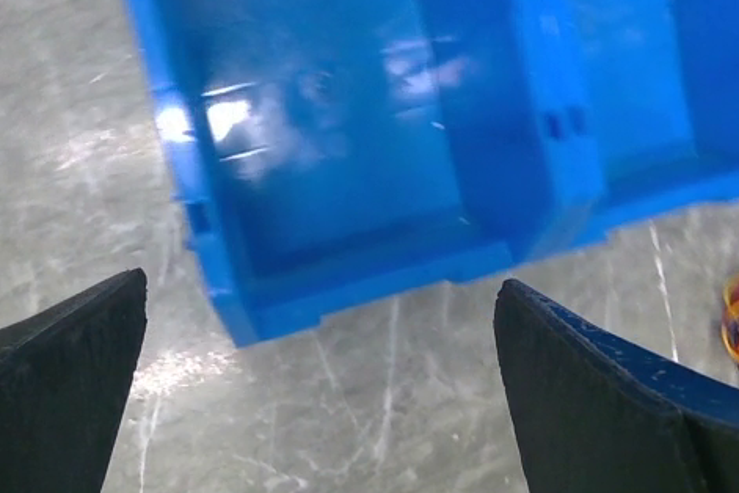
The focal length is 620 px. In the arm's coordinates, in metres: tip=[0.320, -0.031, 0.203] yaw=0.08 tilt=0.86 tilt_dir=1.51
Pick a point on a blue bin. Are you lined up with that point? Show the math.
Blue bin: pixel (441, 55)
Where the gripper would land if lowered straight down: (281, 236)
Offset right in the image ≈ 0.082 m
Offset up in the image ≈ 0.097 m
Image right, in the arm's axes = (cos(yaw), sin(yaw)) = (cos(0.08), sin(0.08)) = (0.997, 0.080)
Image up, in the arm's axes = (-sin(yaw), cos(yaw)) = (-0.080, 0.997)
Move = offset right × image right + offset up × image up = 0.082 × (0.997, 0.080) + 0.097 × (-0.080, 0.997) = (0.074, 0.103) m
Target = tip + move = (0.320, -0.031) + (0.074, 0.103) = (0.394, 0.072) m
Distance to move = √(0.074² + 0.103²) = 0.127 m
Lined up (within 0.02 m)? 0.127 ≥ 0.02, so no
